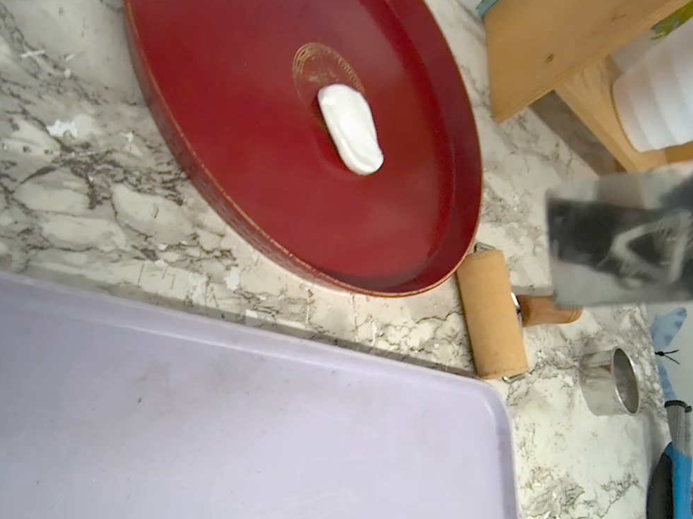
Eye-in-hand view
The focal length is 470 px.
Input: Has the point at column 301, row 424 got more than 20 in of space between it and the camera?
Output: nope
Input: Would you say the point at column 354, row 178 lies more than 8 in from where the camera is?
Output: yep
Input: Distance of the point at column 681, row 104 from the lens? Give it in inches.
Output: Roughly 20.9 in.
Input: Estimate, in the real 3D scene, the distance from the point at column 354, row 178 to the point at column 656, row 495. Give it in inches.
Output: It's about 20.2 in.
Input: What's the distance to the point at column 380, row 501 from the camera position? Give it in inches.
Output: About 10.9 in.
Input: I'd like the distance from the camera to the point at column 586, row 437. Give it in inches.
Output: It's roughly 18.7 in from the lens.
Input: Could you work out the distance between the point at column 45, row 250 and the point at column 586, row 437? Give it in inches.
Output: Approximately 19.6 in.
